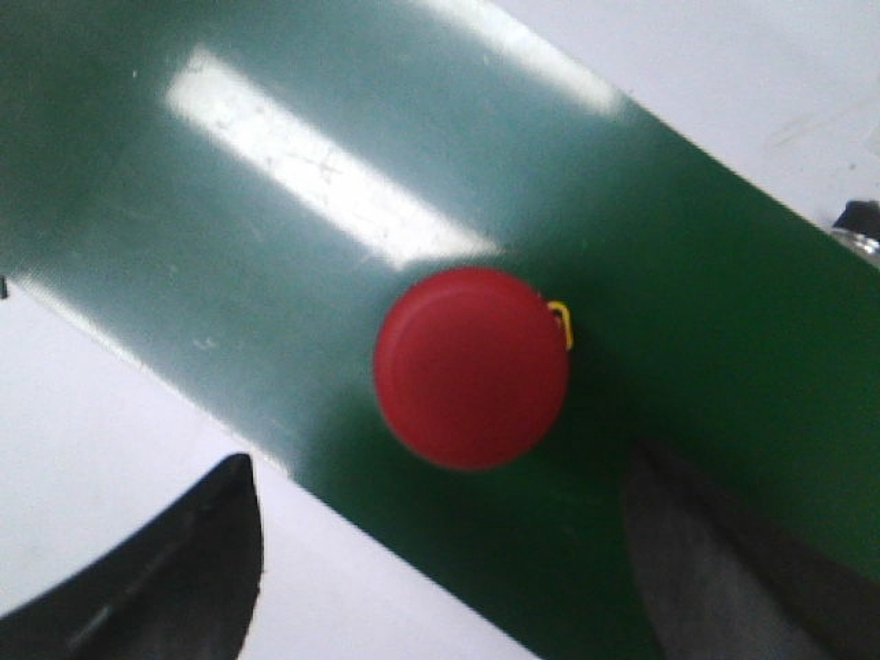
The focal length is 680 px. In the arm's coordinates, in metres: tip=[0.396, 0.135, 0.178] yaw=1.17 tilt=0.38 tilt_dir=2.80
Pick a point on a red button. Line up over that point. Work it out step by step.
Red button: at (472, 358)
Where the gripper would land: (455, 466)
Offset right in the image ≈ 0.004 m
Offset up in the image ≈ 0.023 m
Image right, in the arm's axes = (cos(yaw), sin(yaw)) = (cos(1.17), sin(1.17)) = (0.390, 0.921)
Image up, in the arm's axes = (-sin(yaw), cos(yaw)) = (-0.921, 0.390)
Move = offset right · image right + offset up · image up = 0.004 · (0.390, 0.921) + 0.023 · (-0.921, 0.390) = (-0.020, 0.013) m
Target = tip + move = (0.396, 0.135) + (-0.020, 0.013) = (0.376, 0.148) m
Distance to move = √((-0.020)² + 0.013²) = 0.024 m
Lined up before moving (within 0.02 m)? 0.024 ≥ 0.02, so no
